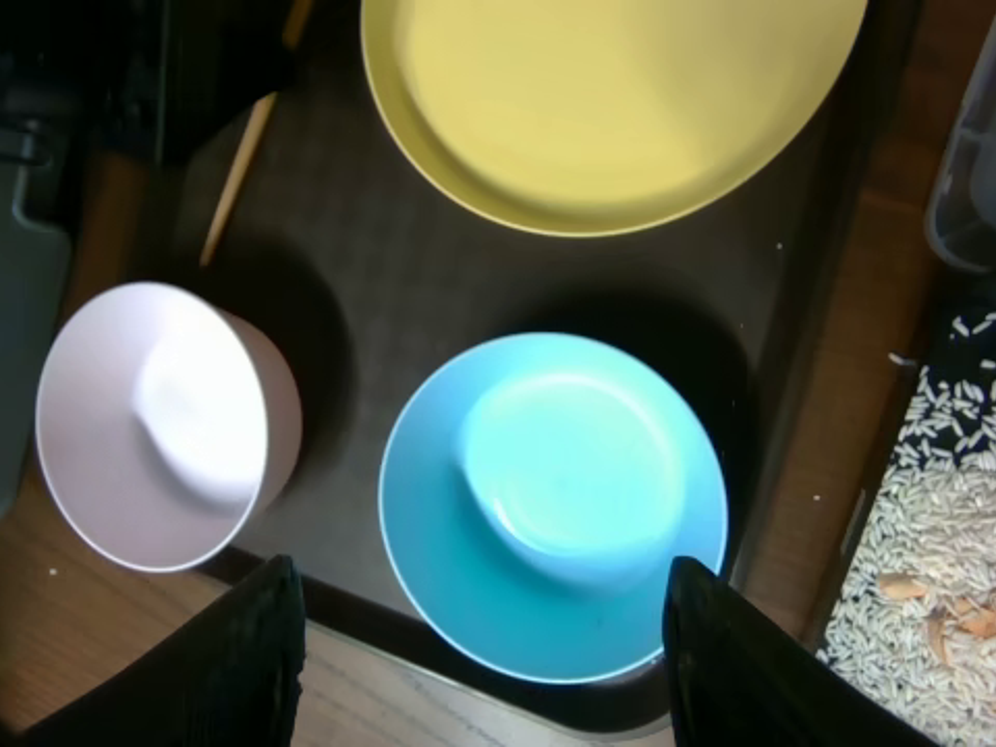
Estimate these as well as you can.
Which way should the gripper drift, right or left, to steer clear of the rice at column 967, row 530? -> left
Suppose the robot wants the white bowl at column 171, row 405 dead centre in its view. Should it rotate the camera left or right? -> left
Trimming one side off the image so that the white bowl at column 171, row 405 is cut out, which side goes, the right or left? -> left
